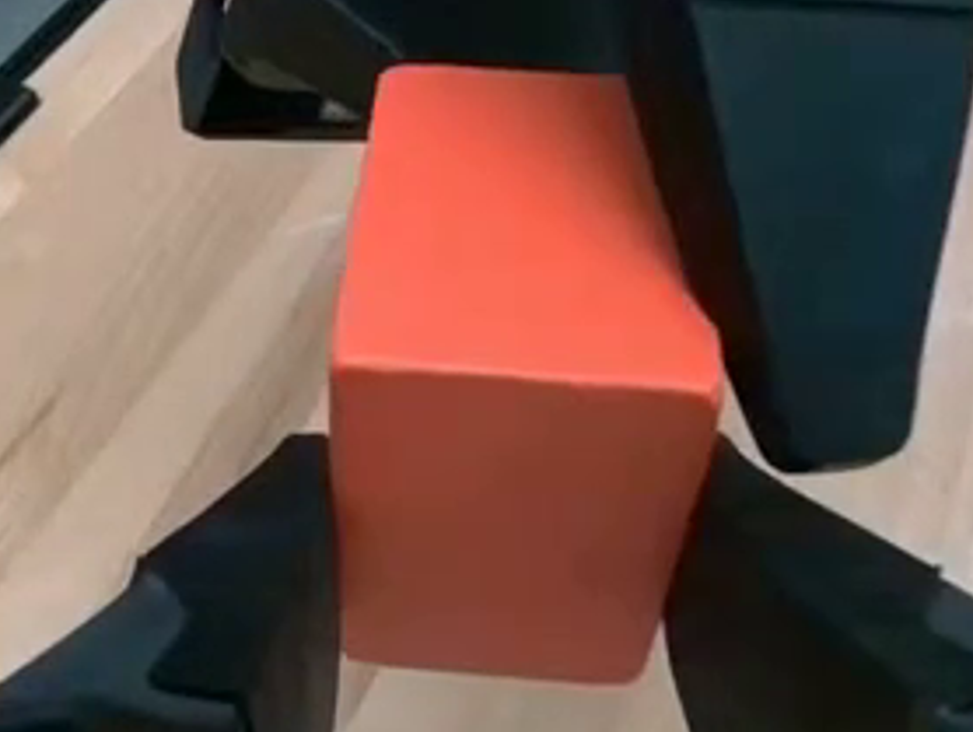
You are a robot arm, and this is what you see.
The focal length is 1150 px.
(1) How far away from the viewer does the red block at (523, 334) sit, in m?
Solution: Approx. 0.086m.
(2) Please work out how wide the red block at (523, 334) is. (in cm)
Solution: Approx. 2.9cm.
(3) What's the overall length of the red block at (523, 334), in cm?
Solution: Approx. 5.6cm.
